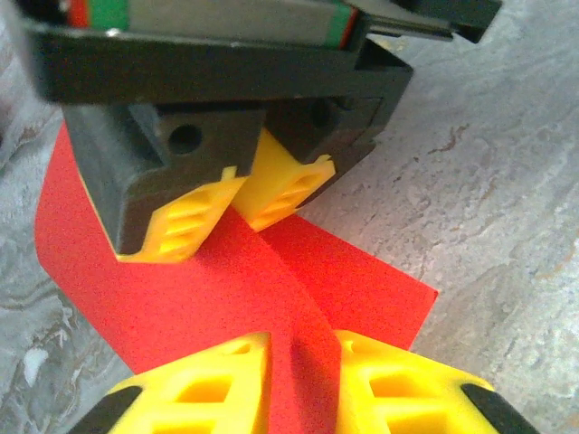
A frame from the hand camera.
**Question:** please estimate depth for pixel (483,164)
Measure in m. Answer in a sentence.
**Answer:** The image puts pixel (483,164) at a depth of 0.117 m.

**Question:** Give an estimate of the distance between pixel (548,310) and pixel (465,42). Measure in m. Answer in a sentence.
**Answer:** The real-world distance between pixel (548,310) and pixel (465,42) is approximately 0.095 m.

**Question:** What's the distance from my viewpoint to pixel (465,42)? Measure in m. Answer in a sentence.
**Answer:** As far as I can tell, pixel (465,42) is 0.128 m from the camera.

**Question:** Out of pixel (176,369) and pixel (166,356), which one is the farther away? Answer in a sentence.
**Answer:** Checking pixel (176,369) against pixel (166,356), the farther from the camera turns out to be pixel (166,356).

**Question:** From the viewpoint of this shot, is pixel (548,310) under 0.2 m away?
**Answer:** yes

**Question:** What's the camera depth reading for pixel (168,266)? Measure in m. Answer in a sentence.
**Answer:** The z-distance from the camera to pixel (168,266) is 0.135 m.

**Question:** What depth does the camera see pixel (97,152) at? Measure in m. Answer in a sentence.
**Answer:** From the lens, pixel (97,152) is about 0.068 m away.

